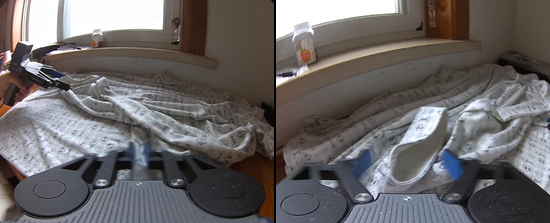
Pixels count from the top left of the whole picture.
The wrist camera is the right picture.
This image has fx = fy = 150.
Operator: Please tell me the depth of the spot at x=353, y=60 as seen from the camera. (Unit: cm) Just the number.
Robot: 20.9
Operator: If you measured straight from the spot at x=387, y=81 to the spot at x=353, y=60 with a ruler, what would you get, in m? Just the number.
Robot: 0.105
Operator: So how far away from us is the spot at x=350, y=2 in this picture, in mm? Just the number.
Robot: 287
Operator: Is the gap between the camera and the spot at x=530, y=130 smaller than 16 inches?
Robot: yep
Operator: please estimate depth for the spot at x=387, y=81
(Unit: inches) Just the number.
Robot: 12.0
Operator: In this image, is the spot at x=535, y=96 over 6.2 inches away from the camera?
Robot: yep
